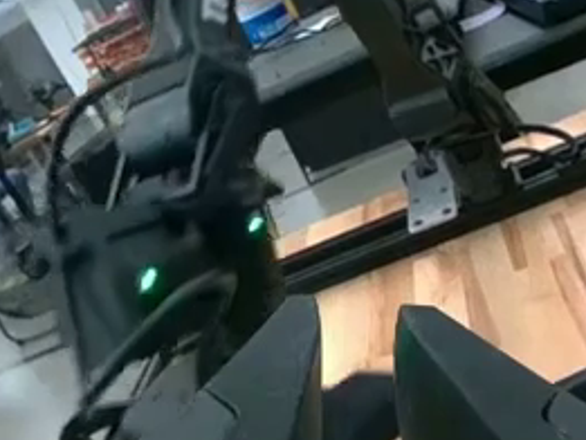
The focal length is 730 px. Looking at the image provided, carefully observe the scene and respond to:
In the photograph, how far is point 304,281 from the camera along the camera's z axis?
0.758 meters

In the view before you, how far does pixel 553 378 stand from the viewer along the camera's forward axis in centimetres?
48.1

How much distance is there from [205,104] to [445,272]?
0.344 metres

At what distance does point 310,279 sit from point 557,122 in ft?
1.123

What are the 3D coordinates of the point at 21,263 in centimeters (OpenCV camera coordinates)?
(-144.8, 23.3, 387.3)

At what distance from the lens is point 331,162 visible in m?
3.411

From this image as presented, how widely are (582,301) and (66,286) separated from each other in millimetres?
370

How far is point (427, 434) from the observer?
86 millimetres

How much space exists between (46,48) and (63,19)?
252 mm

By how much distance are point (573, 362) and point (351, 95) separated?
24.98 inches

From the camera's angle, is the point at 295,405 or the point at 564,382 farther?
the point at 564,382

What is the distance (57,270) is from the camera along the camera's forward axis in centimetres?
36.0

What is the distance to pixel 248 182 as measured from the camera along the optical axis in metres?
0.403

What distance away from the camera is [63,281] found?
359 millimetres

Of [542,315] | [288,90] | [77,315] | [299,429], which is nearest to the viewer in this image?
[299,429]

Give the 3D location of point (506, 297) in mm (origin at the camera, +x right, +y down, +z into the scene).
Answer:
(171, 62, 586)

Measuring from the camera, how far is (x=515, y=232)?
669mm

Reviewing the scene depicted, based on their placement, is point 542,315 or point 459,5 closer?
point 542,315

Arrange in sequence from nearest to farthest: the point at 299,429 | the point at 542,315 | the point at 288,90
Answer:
1. the point at 299,429
2. the point at 542,315
3. the point at 288,90

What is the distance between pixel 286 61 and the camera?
1.167 meters

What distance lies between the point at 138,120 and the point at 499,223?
0.408 m

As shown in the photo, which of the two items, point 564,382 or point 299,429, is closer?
point 299,429

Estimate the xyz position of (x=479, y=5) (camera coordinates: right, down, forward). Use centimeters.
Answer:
(31.0, -35.6, 119.8)
